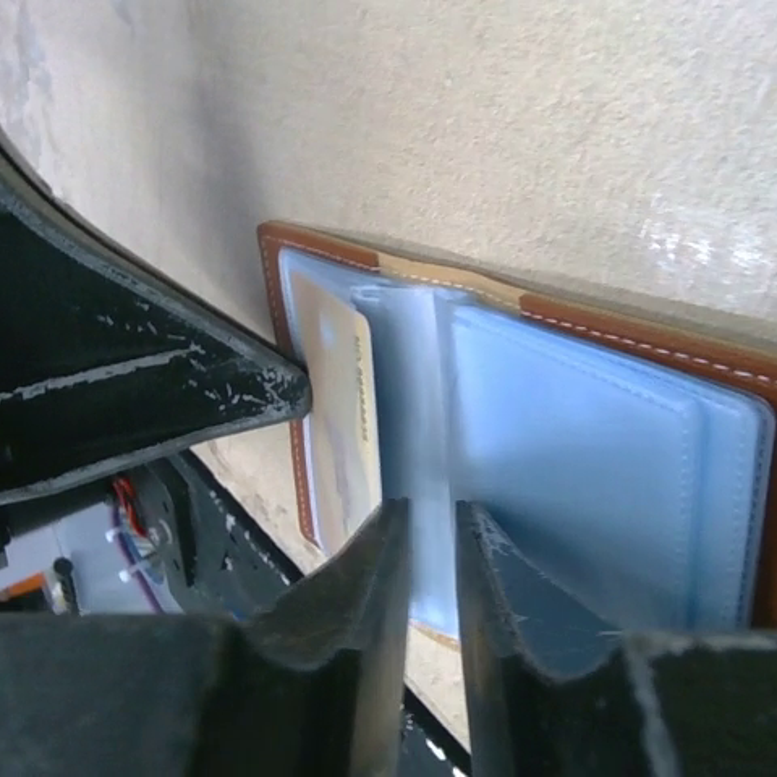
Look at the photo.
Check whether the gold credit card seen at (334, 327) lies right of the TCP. nope
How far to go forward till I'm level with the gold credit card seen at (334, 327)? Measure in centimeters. The gold credit card seen at (334, 327) is 4.4 cm ahead.
